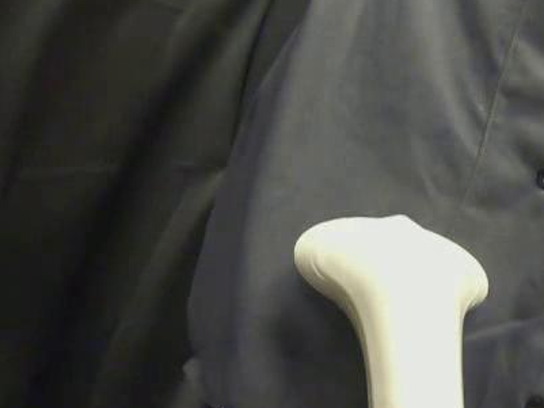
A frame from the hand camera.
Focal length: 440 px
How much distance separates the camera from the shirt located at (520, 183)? 27.1 centimeters
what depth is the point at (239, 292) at 29.9 centimeters
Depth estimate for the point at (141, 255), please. 92.0 centimeters
